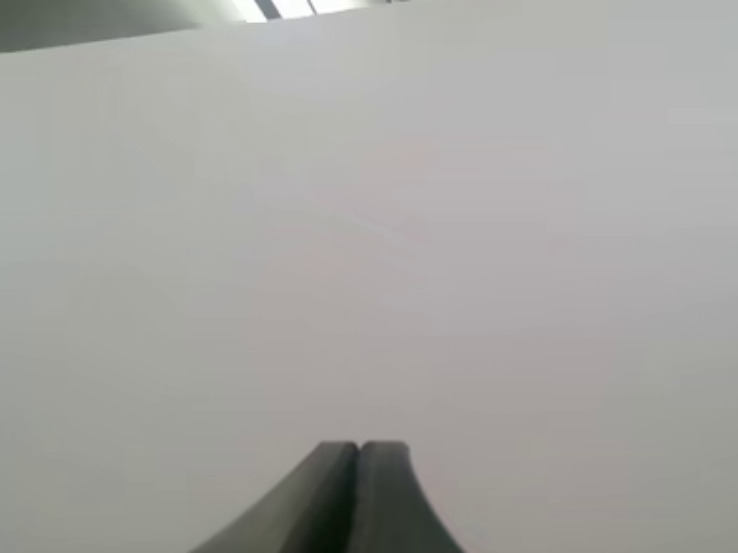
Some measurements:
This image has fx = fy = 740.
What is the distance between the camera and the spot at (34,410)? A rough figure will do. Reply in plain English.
The distance from the camera to the spot at (34,410) is 55 cm.
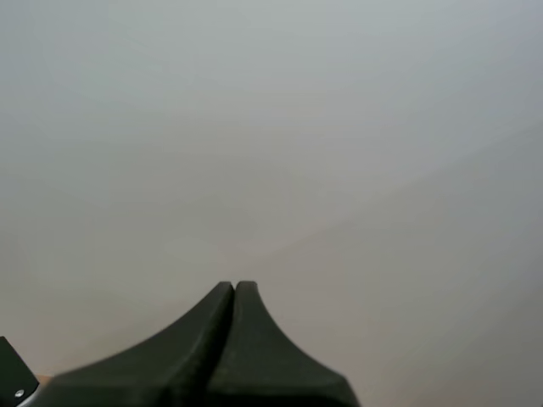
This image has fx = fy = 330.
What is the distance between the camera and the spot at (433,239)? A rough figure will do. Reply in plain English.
The distance from the camera to the spot at (433,239) is 40 cm.
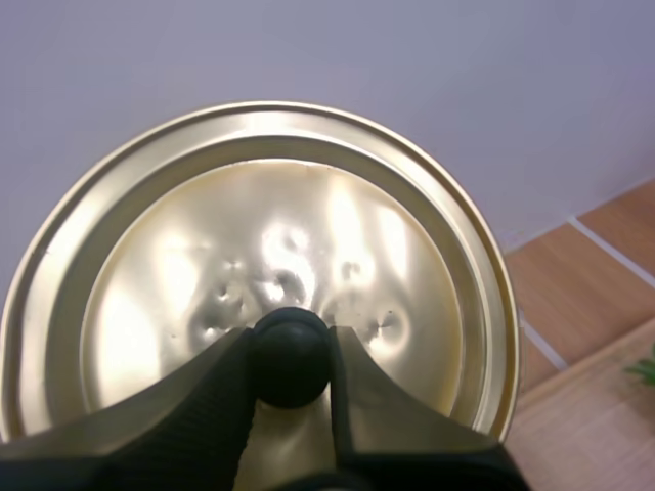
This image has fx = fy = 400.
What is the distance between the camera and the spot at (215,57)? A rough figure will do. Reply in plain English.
The distance from the camera to the spot at (215,57) is 18 cm.
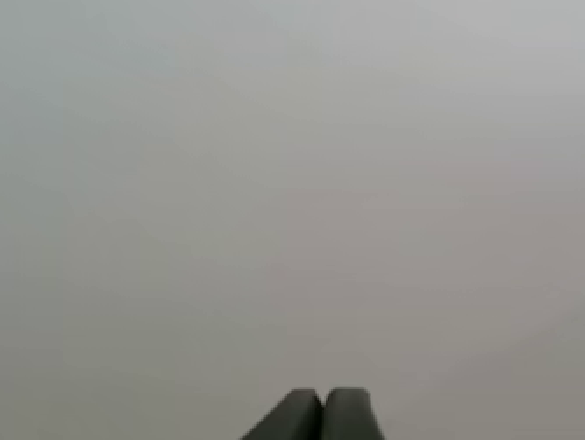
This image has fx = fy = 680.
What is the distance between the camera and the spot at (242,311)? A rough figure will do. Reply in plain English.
The distance from the camera to the spot at (242,311) is 45 cm.
